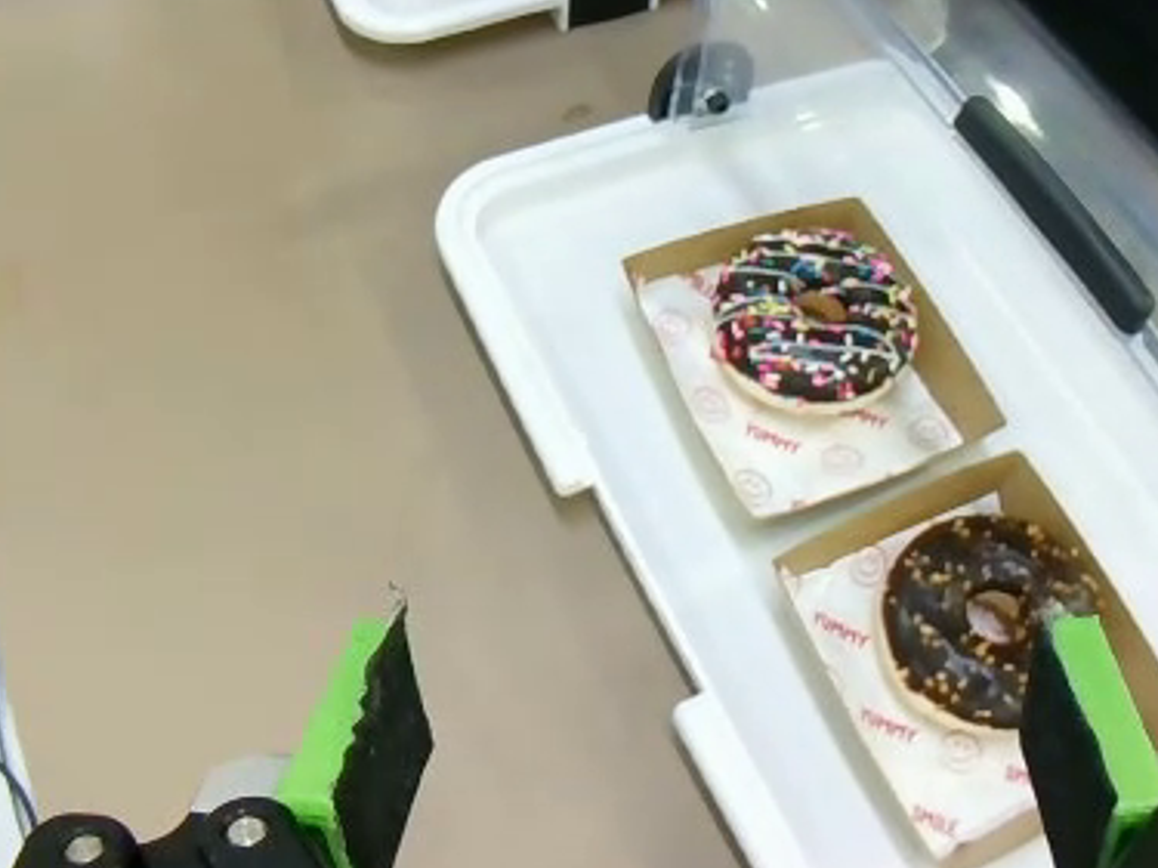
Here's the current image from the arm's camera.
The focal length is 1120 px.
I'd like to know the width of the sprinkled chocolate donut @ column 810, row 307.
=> ~9.1 cm
